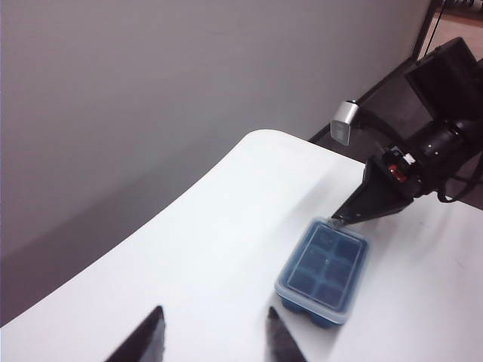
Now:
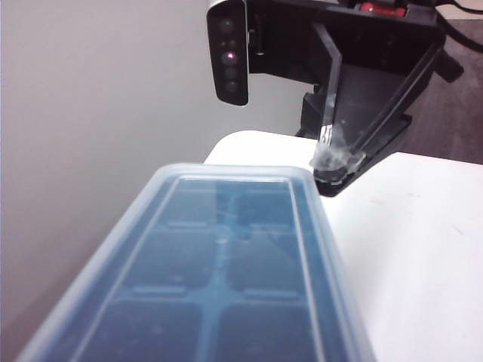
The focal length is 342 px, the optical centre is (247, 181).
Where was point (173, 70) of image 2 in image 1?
[211, 56]
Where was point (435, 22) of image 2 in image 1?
moved
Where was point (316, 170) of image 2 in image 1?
moved
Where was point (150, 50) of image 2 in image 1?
[196, 31]
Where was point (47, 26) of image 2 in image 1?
out of view
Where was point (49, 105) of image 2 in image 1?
[94, 58]
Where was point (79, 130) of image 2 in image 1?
[114, 89]
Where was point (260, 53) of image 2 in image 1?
moved
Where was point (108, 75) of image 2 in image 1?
[153, 44]
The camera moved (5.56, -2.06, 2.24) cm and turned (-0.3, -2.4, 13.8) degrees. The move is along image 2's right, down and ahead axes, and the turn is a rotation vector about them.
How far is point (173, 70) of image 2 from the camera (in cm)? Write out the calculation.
Same point in image 1: (211, 56)
Lens distortion: small
Corrected for the turn = (211, 56) rotated by (0.3, 2.4, -13.8) degrees = (196, 65)
Shift in x = 196 - 173 = 23 px
Pixels from centre = 196 - 247 = -51 px
Depth = (focal length · move right - pixels from centre · move ahead) / shift = (342 · 5.56 - (-51) · 2.24) / 23 = (1901.52 - (-114.24)) / 23 = 2015.76 / 23 = 87.6 cm
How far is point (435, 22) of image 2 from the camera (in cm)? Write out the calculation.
Same point in image 1: it moved, so can't triangulate
Estimated depth ≈ 15.3 cm
